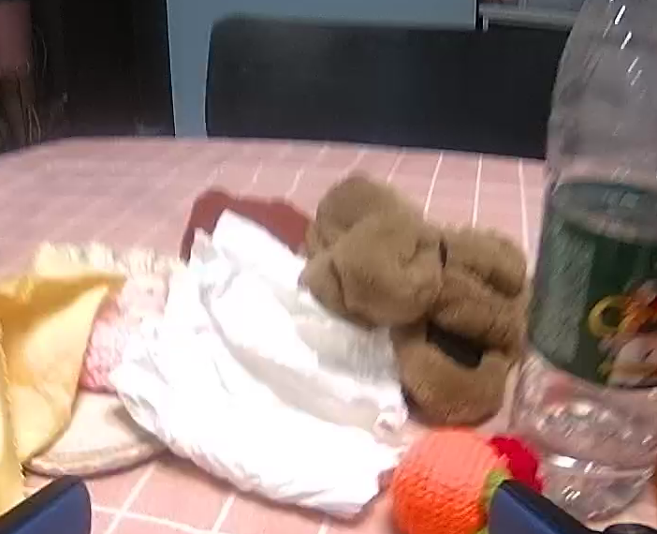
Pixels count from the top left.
Q: which of point 367,407 and point 232,92 does the camera see from farther away
A: Point 232,92.
Q: Point 256,490 and point 576,188: distance?
A: Roughly 6.0 inches.
Q: Between point 576,188 and point 46,40, which is nearer the lens?
A: Point 576,188.
Q: I'm wondering how far point 494,84 is from point 46,40.
A: Roughly 100.6 inches.
Q: What depth does the camera see point 256,490 at?
A: Roughly 9.8 inches.
Q: Compute the depth of point 494,84 in camera coordinates.
A: Roughly 27.1 inches.
